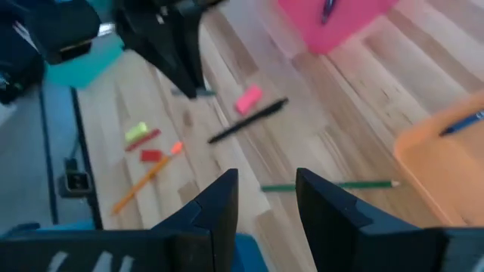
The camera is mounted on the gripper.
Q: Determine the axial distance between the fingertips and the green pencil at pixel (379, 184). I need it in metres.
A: 0.154 metres ahead.
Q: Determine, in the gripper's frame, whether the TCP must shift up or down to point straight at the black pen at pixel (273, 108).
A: To aim directly at the black pen at pixel (273, 108), the end effector must shift, in its own frame, down.
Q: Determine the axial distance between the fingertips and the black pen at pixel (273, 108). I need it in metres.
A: 0.260 metres ahead.
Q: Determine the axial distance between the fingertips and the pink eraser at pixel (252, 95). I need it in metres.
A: 0.285 metres ahead.
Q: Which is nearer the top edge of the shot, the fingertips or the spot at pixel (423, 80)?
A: The spot at pixel (423, 80) is nearer the top of the shot than the fingertips.
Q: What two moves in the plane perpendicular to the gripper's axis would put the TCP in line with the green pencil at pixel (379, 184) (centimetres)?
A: Move the gripper 14.6 centimetres to the right and 9.9 centimetres down.
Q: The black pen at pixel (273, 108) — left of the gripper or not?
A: no
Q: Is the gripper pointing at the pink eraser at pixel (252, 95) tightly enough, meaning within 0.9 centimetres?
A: no
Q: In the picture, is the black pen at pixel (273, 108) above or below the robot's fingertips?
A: The black pen at pixel (273, 108) appears above the robot's fingertips in the picture.
